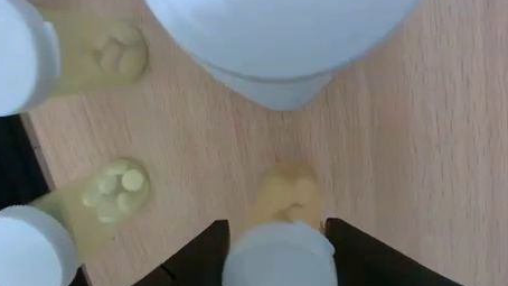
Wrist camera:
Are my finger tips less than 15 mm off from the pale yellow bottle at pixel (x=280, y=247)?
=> No.
